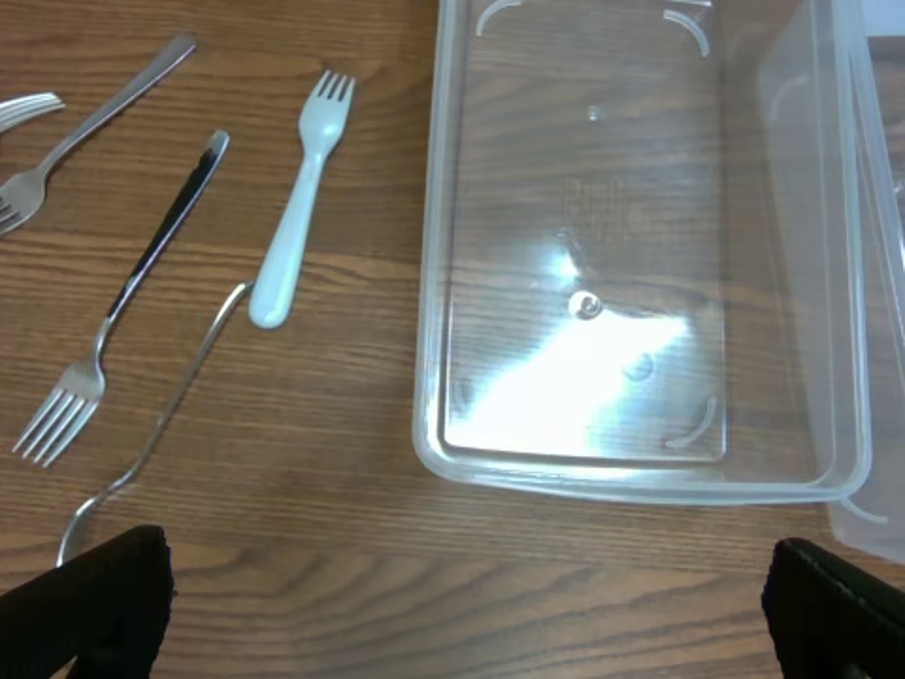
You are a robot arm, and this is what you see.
Query: Please report the distance between the lens and the white plastic fork at [2, 115].
A) 6.7 inches
B) 13.5 inches
Result: B) 13.5 inches
Query: How much must you move, and which ways, to put your fingers on the white plastic utensil at [325, 112]?
A) right by 3.4 inches, then down by 1.4 inches, then forward by 12.1 inches
B) left by 3.4 inches, then up by 1.4 inches, then forward by 12.1 inches
C) right by 3.4 inches, then up by 1.4 inches, then forward by 12.1 inches
D) left by 3.4 inches, then down by 1.4 inches, then forward by 12.1 inches
Result: B) left by 3.4 inches, then up by 1.4 inches, then forward by 12.1 inches
Query: What is the lateral distance, with direction, from the gripper tips to the white plastic fork at [2, 115]?
A) left by 10.5 inches
B) right by 10.5 inches
Result: A) left by 10.5 inches
Query: End effector frame, image vertical: up or down toward the white plastic fork at [2, 115]?
A) up
B) down
Result: A) up
